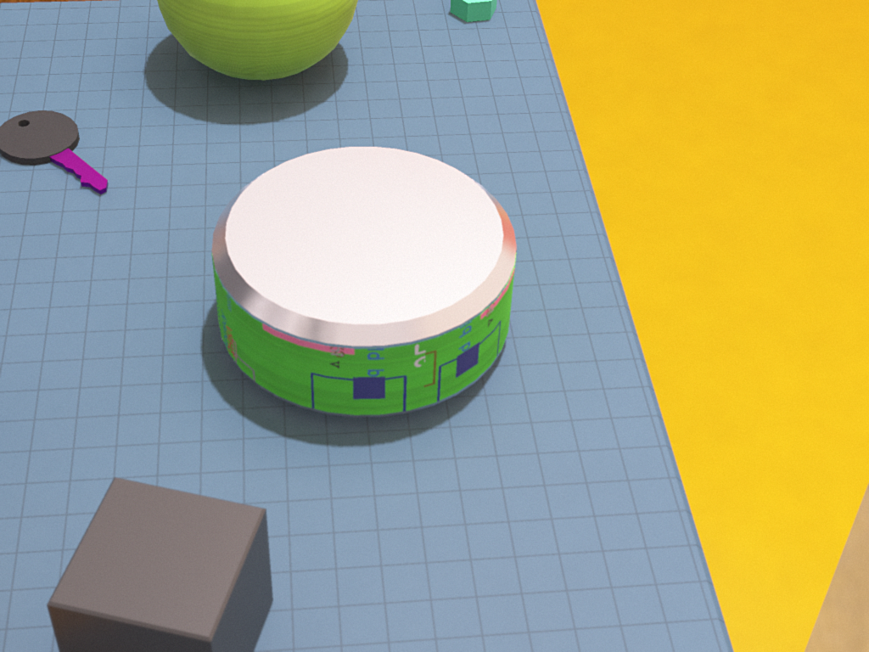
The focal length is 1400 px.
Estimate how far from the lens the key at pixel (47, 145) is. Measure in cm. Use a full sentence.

The camera is separated from the key at pixel (47, 145) by 46.6 centimeters.

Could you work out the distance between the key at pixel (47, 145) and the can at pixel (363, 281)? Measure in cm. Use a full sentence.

The straight-line distance between the key at pixel (47, 145) and the can at pixel (363, 281) is 15.1 centimeters.

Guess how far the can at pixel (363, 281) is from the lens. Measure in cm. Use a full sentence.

The depth of the can at pixel (363, 281) is 37.4 centimeters.

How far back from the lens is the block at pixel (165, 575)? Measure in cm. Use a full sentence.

Measured from the camera, the block at pixel (165, 575) is 30.1 centimeters away.

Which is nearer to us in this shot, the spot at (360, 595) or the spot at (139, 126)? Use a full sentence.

Comparing how far the spot at (360, 595) and the spot at (139, 126) are from the camera, the nearer is the spot at (360, 595).

